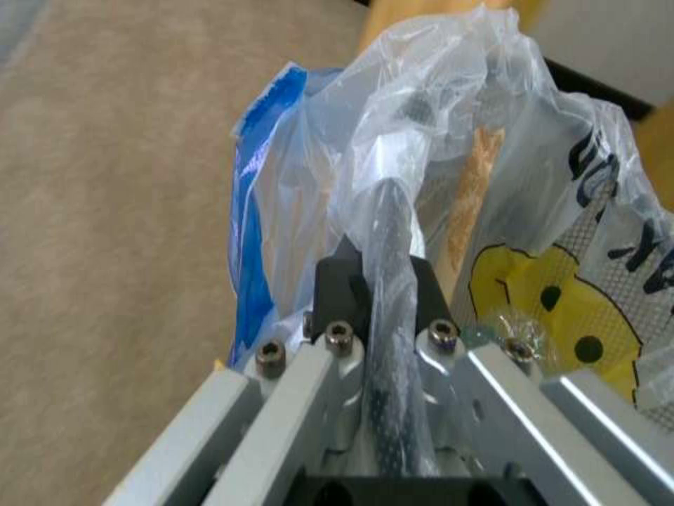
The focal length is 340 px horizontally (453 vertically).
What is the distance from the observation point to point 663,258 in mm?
183

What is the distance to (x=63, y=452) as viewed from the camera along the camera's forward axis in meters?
0.392

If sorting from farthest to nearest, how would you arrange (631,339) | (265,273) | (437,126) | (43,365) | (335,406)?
(43,365) → (631,339) → (265,273) → (437,126) → (335,406)

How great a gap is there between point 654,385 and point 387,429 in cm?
19.9

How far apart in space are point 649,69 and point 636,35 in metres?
0.099

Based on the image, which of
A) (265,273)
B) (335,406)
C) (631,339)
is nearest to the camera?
(335,406)

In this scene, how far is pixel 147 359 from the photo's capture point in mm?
458

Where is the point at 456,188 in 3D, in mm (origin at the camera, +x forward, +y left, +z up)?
(174, -63, 25)

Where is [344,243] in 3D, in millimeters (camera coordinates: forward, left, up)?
(126, -4, 3)

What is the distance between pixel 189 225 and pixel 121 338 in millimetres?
162

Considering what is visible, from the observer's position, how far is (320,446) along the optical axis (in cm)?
8.3

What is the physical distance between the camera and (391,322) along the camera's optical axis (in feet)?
0.320

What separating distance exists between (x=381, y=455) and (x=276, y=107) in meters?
0.127

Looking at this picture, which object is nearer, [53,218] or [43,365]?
[43,365]

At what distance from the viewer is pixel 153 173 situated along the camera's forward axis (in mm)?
564

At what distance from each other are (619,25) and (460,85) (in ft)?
3.278

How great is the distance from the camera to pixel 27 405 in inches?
15.61

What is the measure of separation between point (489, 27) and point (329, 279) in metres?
0.106

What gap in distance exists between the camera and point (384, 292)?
10.0cm

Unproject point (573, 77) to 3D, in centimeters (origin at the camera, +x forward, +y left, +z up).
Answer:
(86.6, -62.0, 33.8)

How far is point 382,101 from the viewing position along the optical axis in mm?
123

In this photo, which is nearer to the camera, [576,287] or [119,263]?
[576,287]

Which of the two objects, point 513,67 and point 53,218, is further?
point 53,218
